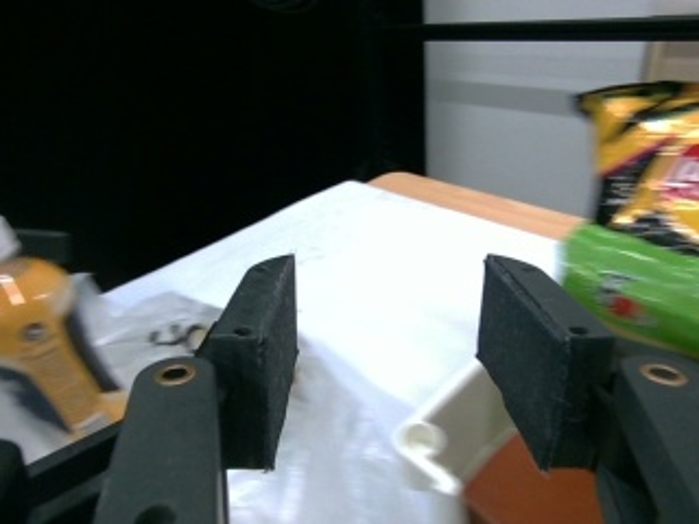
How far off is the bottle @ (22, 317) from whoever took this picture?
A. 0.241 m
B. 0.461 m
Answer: A. 0.241 m
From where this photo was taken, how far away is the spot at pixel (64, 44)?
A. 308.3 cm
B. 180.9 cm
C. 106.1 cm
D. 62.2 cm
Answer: C. 106.1 cm
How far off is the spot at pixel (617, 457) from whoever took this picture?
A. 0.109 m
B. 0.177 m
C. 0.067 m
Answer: C. 0.067 m
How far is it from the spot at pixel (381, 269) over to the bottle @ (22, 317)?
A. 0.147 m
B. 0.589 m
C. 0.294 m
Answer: C. 0.294 m
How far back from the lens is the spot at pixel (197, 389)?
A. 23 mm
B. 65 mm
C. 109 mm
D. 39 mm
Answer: B. 65 mm
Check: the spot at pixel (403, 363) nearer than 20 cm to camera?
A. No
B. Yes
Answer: A. No
